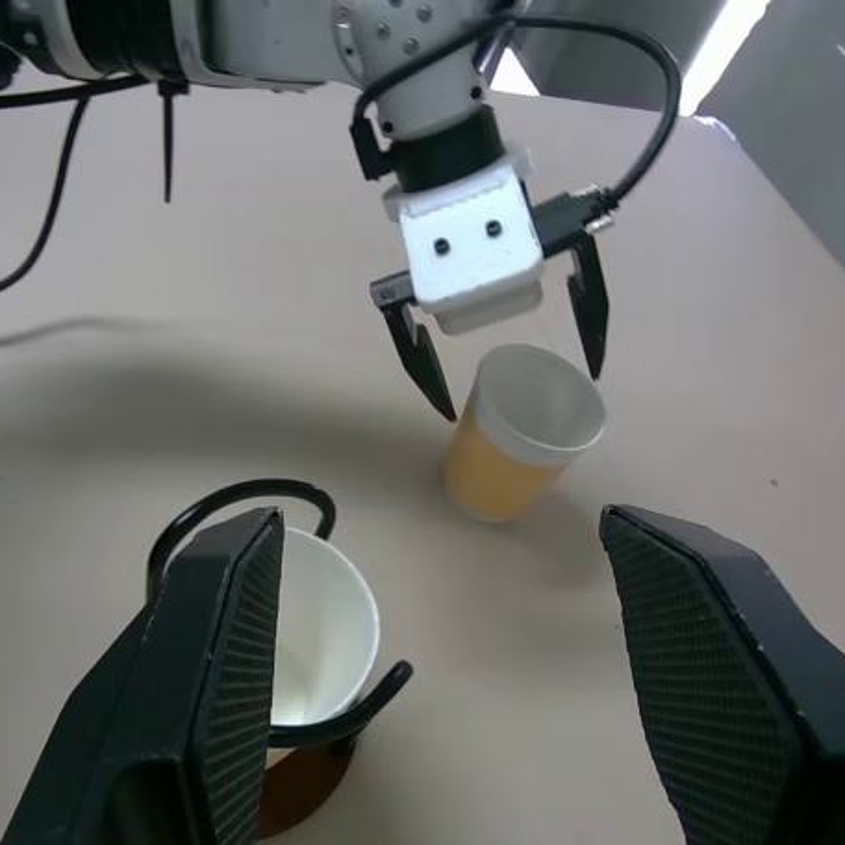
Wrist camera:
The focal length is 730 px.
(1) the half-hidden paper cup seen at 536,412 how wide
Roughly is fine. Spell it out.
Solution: Six centimetres.
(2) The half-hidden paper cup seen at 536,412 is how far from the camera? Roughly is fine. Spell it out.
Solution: Forty centimetres.
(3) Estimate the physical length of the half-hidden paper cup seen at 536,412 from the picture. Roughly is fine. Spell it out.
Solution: Ten centimetres.
